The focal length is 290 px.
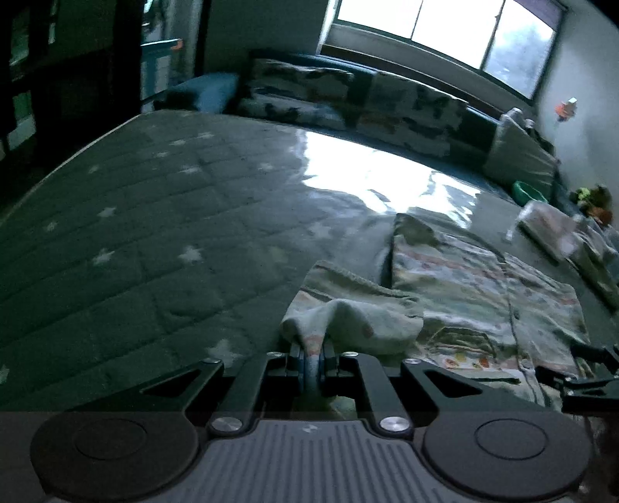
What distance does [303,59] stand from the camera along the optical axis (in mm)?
1400

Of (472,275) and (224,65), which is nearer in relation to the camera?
(472,275)

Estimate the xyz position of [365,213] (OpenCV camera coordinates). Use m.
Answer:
(0.064, -0.069, 0.331)

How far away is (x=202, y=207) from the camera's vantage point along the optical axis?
282 millimetres

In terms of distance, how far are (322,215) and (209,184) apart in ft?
0.453

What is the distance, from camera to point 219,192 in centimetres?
30.6

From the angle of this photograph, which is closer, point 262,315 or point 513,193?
point 262,315

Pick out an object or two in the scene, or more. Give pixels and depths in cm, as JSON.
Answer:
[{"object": "bed", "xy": [154, 216], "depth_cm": 26.0}]

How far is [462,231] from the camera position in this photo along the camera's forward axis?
361 mm

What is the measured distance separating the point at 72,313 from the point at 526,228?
653 mm

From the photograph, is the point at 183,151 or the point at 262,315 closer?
the point at 262,315

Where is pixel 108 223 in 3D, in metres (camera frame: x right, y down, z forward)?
(-0.210, -0.050, 0.241)

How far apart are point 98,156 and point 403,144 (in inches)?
61.23

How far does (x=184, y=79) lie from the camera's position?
8.797 feet

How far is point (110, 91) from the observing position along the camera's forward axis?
5.292 feet

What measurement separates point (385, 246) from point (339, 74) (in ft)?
5.110

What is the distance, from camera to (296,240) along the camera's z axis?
0.902 ft

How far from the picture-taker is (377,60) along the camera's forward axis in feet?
5.213
